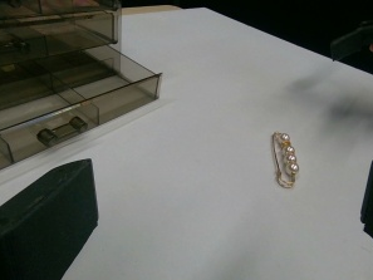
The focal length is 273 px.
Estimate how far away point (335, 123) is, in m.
0.34
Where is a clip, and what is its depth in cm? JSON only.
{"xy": [287, 158], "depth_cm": 24.8}
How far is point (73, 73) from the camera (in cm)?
26.6
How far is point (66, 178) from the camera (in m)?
0.07
